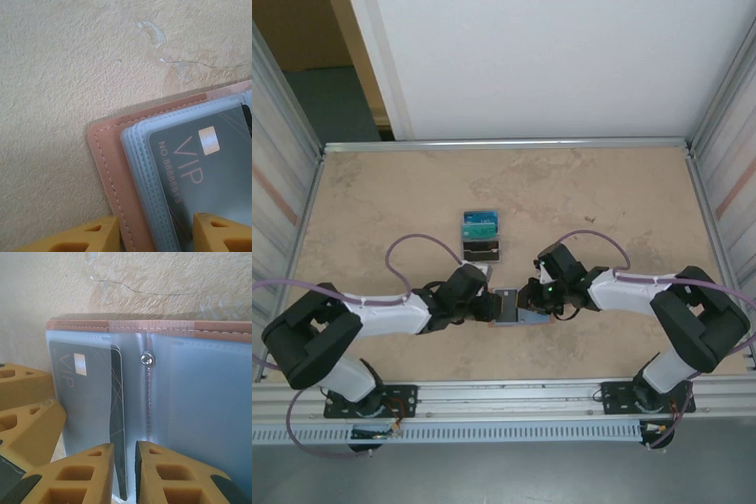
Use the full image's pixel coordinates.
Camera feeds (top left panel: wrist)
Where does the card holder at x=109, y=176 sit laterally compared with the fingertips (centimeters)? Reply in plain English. The side offset from the fingertips to the card holder at x=109, y=176 works out to 1.8 cm to the left.
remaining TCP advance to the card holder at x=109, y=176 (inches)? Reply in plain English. The along-axis distance from the fingertips to the card holder at x=109, y=176 works out to 0.4 in.
